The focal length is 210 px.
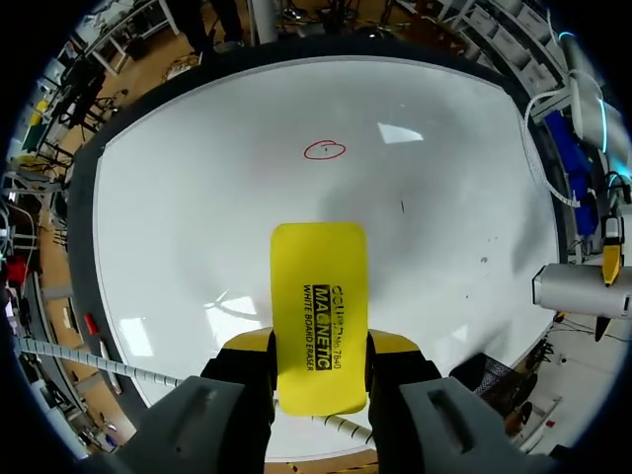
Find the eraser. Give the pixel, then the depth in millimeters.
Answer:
(318, 317), 90 millimeters

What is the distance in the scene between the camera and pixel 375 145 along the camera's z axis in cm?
21.0

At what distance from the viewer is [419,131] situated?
8.46 inches

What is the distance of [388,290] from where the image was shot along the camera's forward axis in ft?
0.671

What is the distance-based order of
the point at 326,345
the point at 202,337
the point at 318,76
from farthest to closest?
the point at 318,76 → the point at 202,337 → the point at 326,345

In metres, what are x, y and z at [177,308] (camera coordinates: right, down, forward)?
(-0.166, 0.077, 0.190)

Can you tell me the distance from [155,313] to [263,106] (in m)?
0.288

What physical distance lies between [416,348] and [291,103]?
0.260m

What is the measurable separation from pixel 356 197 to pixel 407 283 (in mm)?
106

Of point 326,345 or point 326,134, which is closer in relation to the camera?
point 326,345

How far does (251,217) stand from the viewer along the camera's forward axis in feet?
0.655

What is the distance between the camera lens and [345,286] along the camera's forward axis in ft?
0.308

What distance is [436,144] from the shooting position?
0.216 meters

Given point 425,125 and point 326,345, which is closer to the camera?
point 326,345

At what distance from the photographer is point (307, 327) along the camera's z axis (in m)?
0.089

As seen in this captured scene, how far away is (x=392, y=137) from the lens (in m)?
0.212

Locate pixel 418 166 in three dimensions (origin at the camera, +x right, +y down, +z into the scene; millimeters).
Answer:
(113, -88, 212)

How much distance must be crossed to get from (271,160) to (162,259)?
0.558 ft
